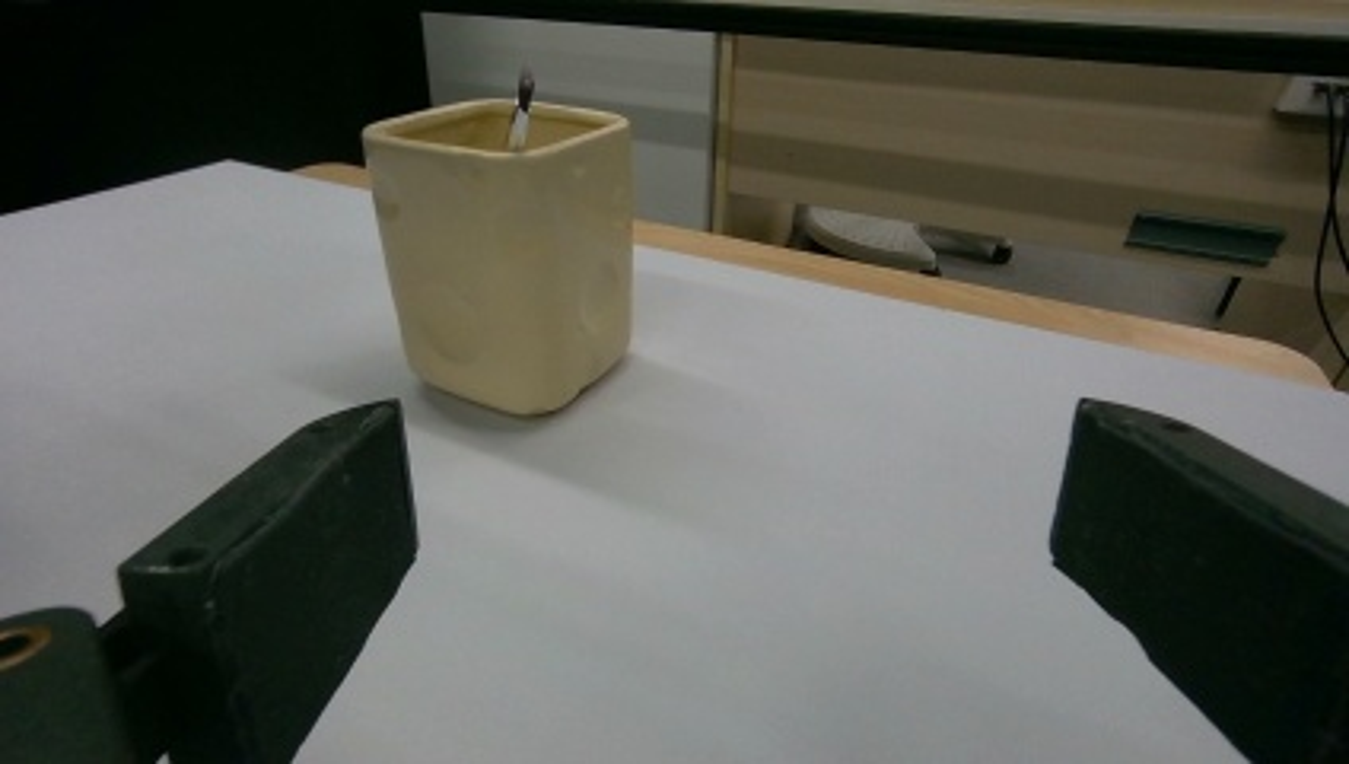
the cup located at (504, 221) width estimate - 96 mm.
